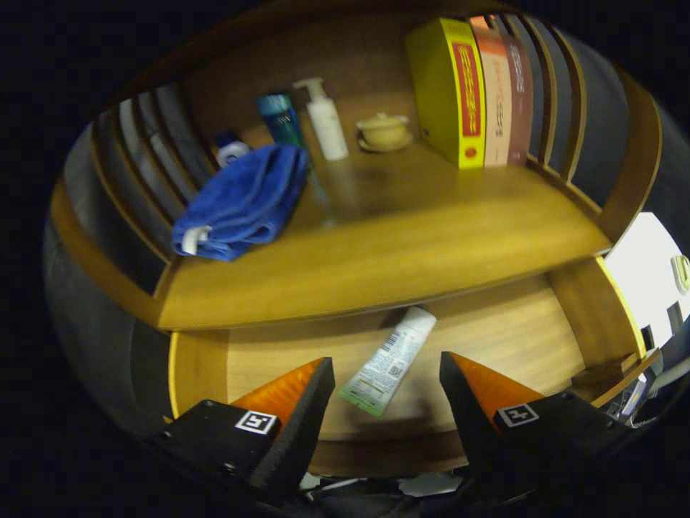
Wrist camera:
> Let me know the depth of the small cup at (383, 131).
34cm
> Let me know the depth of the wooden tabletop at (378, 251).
22cm
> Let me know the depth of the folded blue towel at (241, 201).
26cm
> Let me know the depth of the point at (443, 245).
20cm
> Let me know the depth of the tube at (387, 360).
23cm
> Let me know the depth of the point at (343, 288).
20cm
